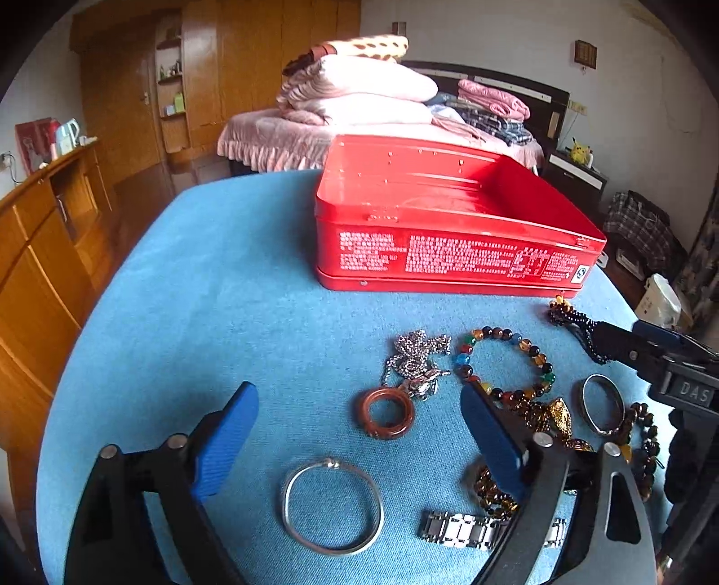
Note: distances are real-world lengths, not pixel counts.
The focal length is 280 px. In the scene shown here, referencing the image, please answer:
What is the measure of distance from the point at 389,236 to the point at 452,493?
14.9cm

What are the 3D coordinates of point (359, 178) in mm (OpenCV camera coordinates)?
(0, -175, 351)

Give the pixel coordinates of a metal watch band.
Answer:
(459, 531)

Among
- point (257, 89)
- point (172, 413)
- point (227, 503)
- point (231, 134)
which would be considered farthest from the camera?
point (257, 89)

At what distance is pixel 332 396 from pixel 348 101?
113.5cm

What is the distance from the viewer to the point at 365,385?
148 mm

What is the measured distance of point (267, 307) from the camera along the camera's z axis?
0.610 feet

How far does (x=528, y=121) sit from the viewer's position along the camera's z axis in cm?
163.8

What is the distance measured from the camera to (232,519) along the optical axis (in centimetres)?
9.1

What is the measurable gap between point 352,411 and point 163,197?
8.005 ft

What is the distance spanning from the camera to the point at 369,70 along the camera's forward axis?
0.806m

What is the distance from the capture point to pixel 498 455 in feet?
0.231

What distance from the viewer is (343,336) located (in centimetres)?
17.1

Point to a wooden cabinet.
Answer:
(45, 252)

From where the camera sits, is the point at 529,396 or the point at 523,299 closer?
the point at 529,396

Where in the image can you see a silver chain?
(416, 356)

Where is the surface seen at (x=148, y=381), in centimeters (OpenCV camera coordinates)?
(-13.7, 4.8, 13.6)

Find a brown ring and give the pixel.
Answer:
[363,412]

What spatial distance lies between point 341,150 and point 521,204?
245mm

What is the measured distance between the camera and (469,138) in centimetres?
110.9

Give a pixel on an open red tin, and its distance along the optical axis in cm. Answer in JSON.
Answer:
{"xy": [450, 252], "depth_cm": 17.5}

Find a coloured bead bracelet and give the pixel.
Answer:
[494,333]
